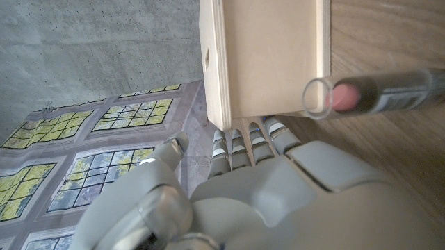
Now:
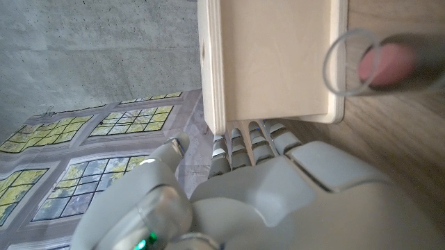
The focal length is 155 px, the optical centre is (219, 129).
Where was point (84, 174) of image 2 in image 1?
[91, 167]
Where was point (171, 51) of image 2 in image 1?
[168, 42]
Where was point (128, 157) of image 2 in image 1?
[133, 150]
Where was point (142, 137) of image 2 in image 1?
[145, 131]
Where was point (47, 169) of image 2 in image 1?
[55, 163]
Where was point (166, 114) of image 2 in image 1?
[166, 107]
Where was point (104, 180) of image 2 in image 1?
[111, 172]
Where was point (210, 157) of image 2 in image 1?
[210, 148]
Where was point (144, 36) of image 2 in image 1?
[140, 28]
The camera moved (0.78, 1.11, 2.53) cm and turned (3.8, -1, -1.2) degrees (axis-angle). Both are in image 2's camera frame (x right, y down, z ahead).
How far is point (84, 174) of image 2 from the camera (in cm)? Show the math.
In image 1: (91, 167)
Lens distortion: small
With the camera's turn undone = (91, 167) rotated by (-3.8, 1, 1.2) degrees = (92, 175)
Parallax in x = 92 - 84 = 8 px, too small to triangulate
Depth by eye ~ 48.4 cm
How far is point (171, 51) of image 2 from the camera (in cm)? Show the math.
In image 1: (168, 42)
Lens distortion: small, but non-square pixels can throw off triangulation
Depth by eye ~ 82.1 cm
